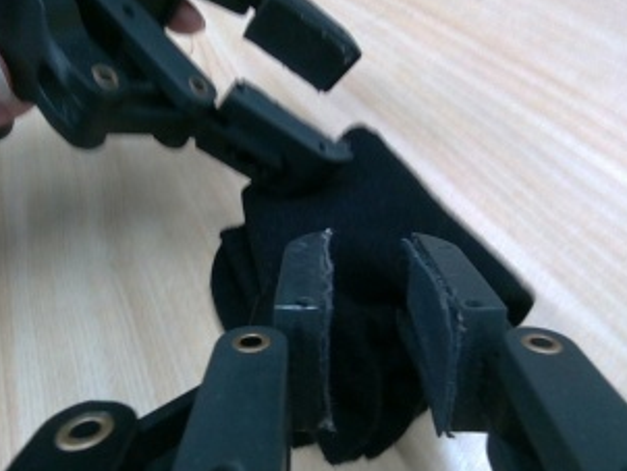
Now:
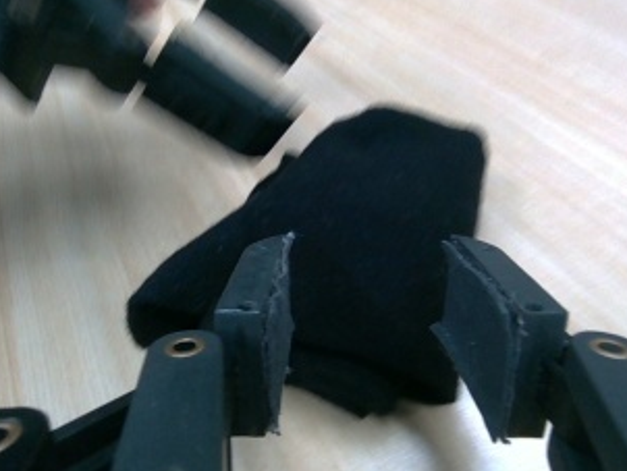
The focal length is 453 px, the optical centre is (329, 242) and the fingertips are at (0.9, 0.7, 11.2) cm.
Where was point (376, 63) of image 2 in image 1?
[400, 81]
